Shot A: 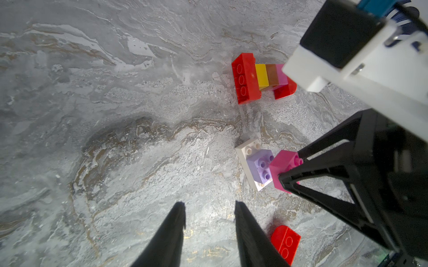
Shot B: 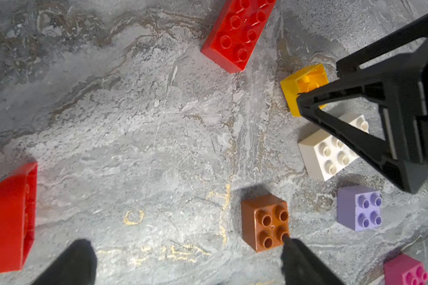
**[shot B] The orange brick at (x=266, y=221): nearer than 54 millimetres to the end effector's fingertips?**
nope

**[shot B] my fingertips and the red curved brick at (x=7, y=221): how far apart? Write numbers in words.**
one hundred millimetres

